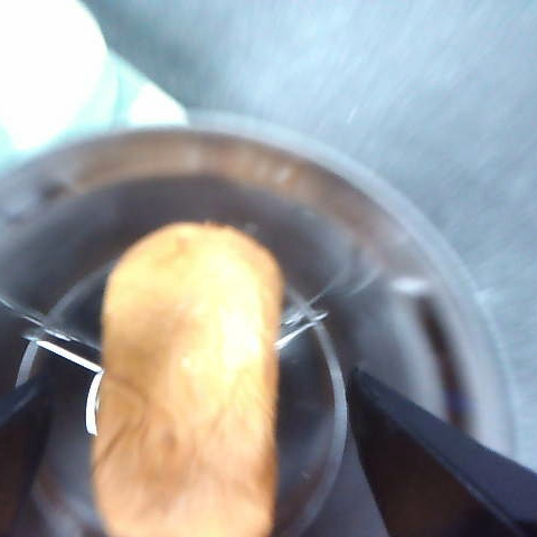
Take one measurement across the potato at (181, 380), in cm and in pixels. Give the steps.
True size ≈ 4.4 cm
Edges: (103, 378), (277, 384)
Size in pixels = √((277 − 103)² + (384 − 378)²) = 174 px
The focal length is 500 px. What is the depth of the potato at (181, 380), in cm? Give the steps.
Depth = focal length × true size / size in pixels = 500 × 4.4 / 174 = 12.6 cm
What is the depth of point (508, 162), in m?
0.268
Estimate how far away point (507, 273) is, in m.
0.264
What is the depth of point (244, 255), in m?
0.126
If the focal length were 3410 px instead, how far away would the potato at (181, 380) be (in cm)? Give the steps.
Depth = focal length × true size / size in pixels = 3410 × 4.4 / 174 = 86.2 cm
